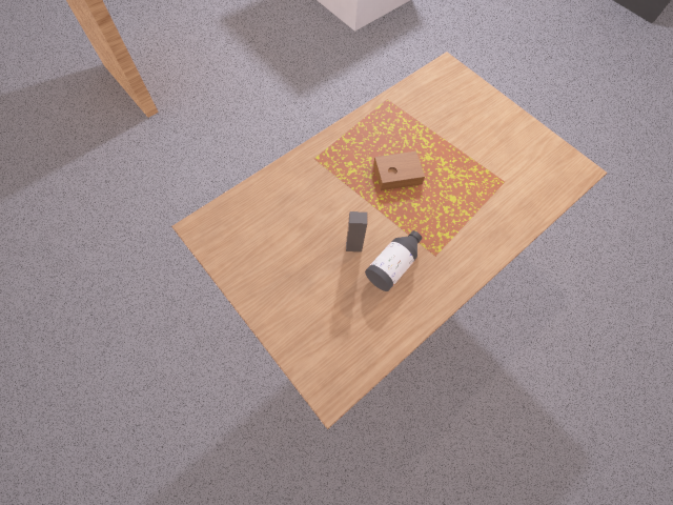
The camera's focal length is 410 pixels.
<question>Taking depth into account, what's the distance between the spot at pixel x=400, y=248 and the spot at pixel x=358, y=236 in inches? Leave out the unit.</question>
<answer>3.8</answer>
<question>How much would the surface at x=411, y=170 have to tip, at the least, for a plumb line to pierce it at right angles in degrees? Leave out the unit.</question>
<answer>0</answer>
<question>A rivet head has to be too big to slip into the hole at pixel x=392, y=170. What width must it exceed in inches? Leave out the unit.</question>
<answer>0.9</answer>
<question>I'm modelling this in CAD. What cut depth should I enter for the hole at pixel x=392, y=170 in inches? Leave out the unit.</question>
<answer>0.3</answer>
